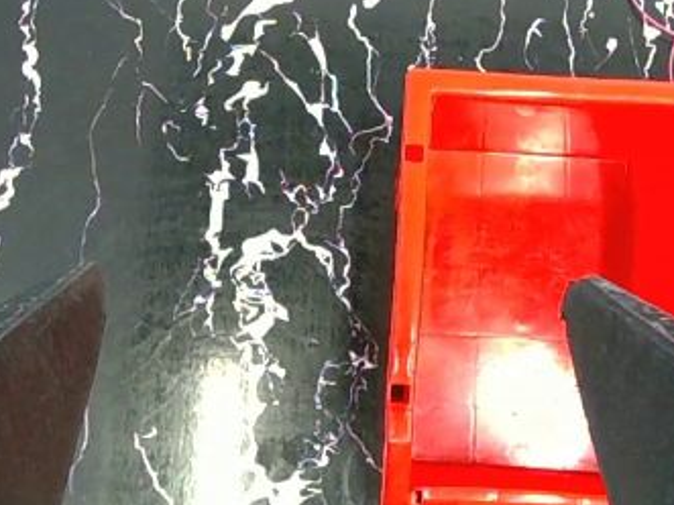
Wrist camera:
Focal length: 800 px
From the hand's current position, the red tray at pixel (x=542, y=182) is to the right.
The camera's distance to the red tray at pixel (x=542, y=182) comes out to 0.377 m.
